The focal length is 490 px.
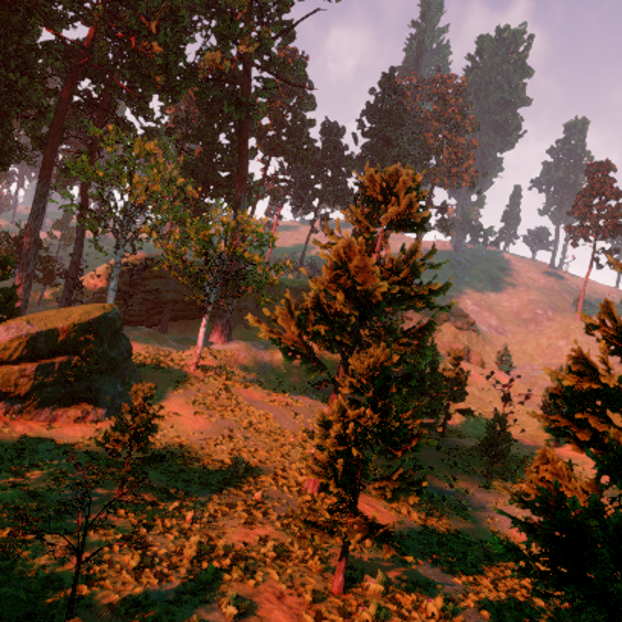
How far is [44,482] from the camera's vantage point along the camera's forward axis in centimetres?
1583

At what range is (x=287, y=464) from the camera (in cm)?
2230

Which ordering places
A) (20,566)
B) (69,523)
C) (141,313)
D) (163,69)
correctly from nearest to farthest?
1. (20,566)
2. (69,523)
3. (163,69)
4. (141,313)

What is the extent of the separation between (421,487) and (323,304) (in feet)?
27.0

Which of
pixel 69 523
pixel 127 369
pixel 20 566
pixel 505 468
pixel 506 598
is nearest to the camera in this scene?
pixel 20 566

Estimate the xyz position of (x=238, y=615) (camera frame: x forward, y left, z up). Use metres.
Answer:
(10.86, 1.55, -6.42)

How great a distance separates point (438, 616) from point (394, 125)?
204ft

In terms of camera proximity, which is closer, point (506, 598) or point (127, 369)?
point (506, 598)

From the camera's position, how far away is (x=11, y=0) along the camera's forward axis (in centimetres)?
3070

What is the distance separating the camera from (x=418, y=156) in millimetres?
74791

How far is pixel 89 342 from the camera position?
71.4ft

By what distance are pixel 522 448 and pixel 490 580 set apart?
69.8 ft

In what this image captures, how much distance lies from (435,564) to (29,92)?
39.7m

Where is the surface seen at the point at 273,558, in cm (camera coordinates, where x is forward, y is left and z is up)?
(1376, 103, -666)

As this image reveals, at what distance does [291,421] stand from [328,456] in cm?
1483

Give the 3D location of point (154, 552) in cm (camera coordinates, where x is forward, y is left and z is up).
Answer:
(1317, 409, -624)

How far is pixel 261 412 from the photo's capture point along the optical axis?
88.3 ft

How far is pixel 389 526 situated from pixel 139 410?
924cm

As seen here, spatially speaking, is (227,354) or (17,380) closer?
(17,380)

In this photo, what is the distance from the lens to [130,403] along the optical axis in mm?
23679

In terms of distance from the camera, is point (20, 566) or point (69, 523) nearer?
point (20, 566)

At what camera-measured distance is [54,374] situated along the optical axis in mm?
20726

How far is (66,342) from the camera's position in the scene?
2113 centimetres
